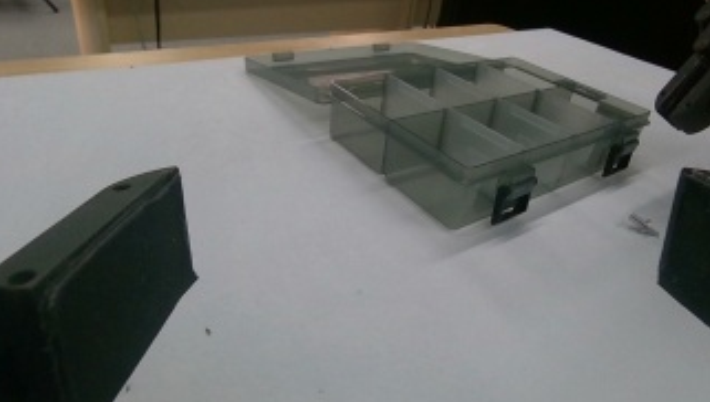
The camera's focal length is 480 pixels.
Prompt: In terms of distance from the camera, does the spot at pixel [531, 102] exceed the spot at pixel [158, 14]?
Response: No

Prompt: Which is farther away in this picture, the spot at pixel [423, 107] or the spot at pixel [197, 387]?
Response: The spot at pixel [423, 107], it's more distant.

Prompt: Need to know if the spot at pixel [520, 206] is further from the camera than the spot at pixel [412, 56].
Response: No

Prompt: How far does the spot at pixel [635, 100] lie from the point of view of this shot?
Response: It's 48.4 centimetres away.

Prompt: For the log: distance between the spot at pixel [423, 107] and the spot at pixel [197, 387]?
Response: approx 22.0 centimetres

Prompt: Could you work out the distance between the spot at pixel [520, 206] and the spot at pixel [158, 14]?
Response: Best guess: 153.0 centimetres.

